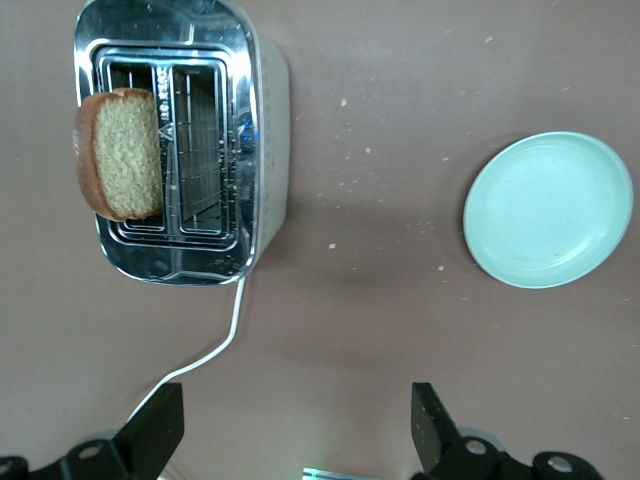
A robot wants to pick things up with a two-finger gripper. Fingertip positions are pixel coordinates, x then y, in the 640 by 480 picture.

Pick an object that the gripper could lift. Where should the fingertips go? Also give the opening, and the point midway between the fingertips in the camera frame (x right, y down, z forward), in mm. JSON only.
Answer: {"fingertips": [[68, 160], [153, 147]], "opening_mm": 73, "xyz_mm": [-171, -72, 310]}

